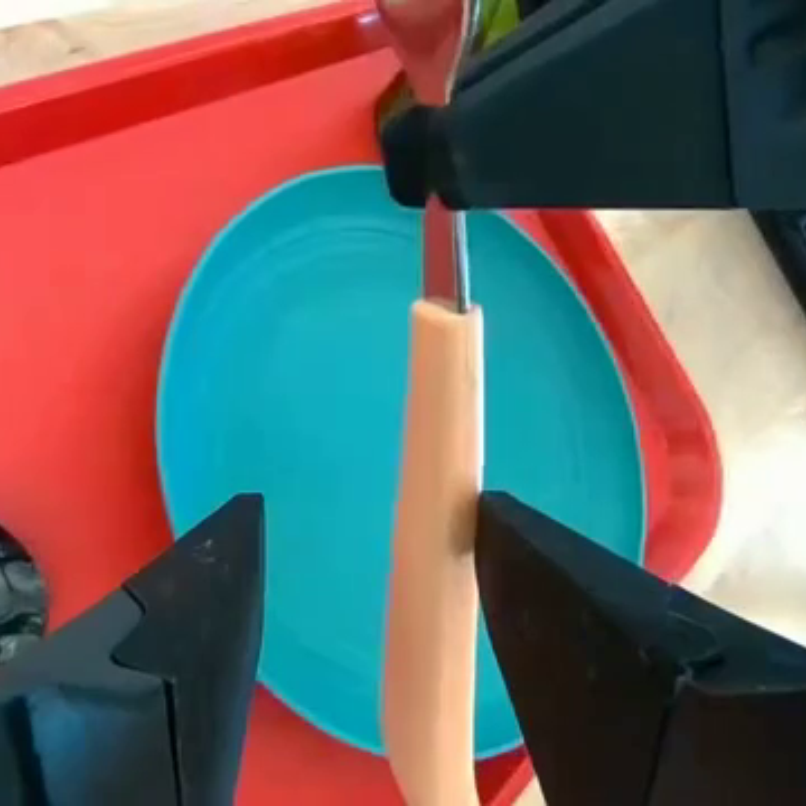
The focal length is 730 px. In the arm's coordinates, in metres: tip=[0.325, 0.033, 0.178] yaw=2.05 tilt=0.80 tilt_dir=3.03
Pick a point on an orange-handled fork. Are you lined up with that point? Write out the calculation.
Orange-handled fork: at (435, 516)
Spot straight below the gripper: (372, 535)
Gap right in the image ≈ 0.006 m
Gap up in the image ≈ 0.003 m
Image right, in the arm's axes = (cos(yaw), sin(yaw)) = (cos(2.05), sin(2.05)) = (-0.461, 0.887)
Image up, in the arm's axes = (-sin(yaw), cos(yaw)) = (-0.887, -0.461)
Move = gap right × image right + gap up × image up = 0.006 × (-0.461, 0.887) + 0.003 × (-0.887, -0.461) = (-0.005, 0.004) m
Target = tip + move = (0.325, 0.033) + (-0.005, 0.004) = (0.320, 0.037) m
Length of the move = √((-0.005)² + 0.004²) = 0.006 m
Lined up (within 0.02 m)? 0.006 < 0.02, so yes
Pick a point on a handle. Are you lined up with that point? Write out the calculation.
Handle: at (439, 451)
Spot straight below the gripper: (372, 535)
Gap right in the image ≈ 0.005 m
Gap up in the image ≈ 0.011 m
Image right, in the arm's axes = (cos(yaw), sin(yaw)) = (cos(2.05), sin(2.05)) = (-0.461, 0.887)
Image up, in the arm's axes = (-sin(yaw), cos(yaw)) = (-0.887, -0.461)
Move = gap right × image right + gap up × image up = 0.005 × (-0.461, 0.887) + 0.011 × (-0.887, -0.461) = (-0.012, -0.001) m
Target = tip + move = (0.325, 0.033) + (-0.012, -0.001) = (0.313, 0.032) m
Length of the move = √((-0.012)² + (-0.001)²) = 0.012 m
Lined up (within 0.02 m)? 0.012 < 0.02, so yes
